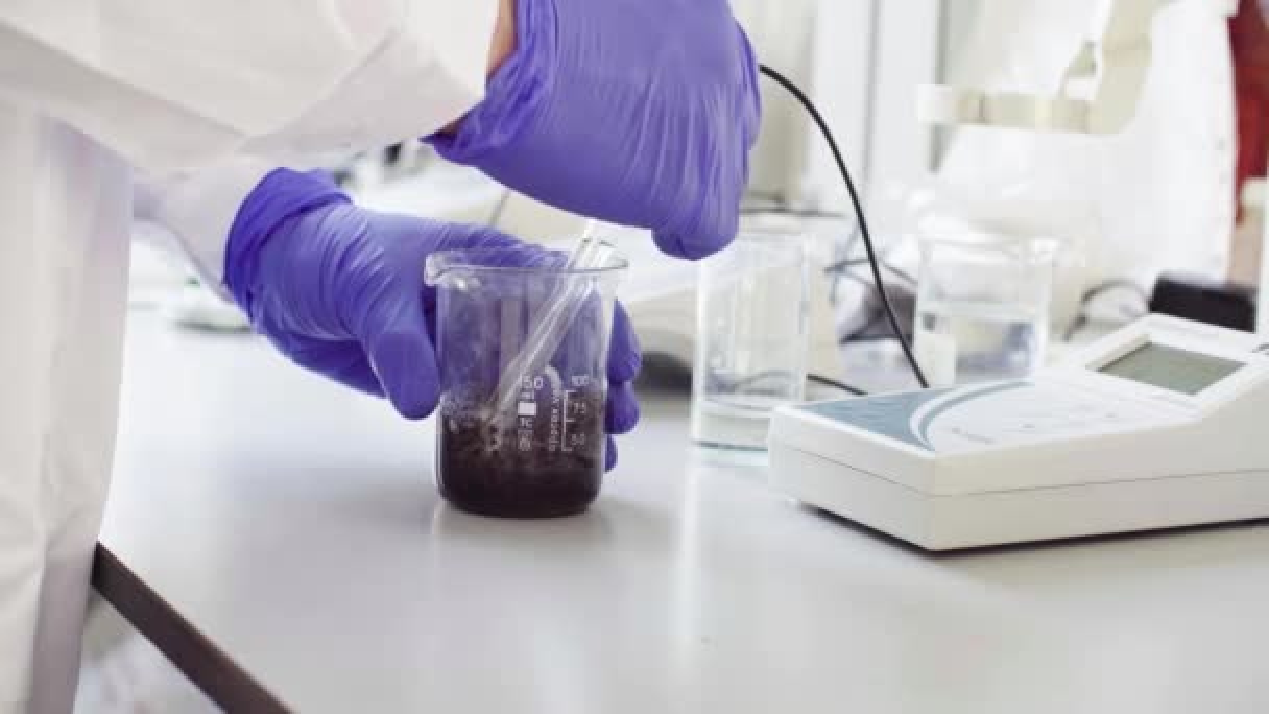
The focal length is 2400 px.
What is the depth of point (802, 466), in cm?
83.9
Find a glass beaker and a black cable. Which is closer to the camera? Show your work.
Glass beaker: at (547, 399), depth ≈ 83.1 cm
Black cable: at (858, 211), depth ≈ 97.6 cm
Depths: 83.1 < 97.6
Closer to the camera: glass beaker
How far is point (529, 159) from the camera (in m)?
0.807
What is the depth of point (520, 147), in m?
0.802
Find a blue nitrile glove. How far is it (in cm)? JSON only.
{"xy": [368, 291], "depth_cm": 89.4}
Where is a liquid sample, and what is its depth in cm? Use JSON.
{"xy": [522, 456], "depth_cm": 83.0}
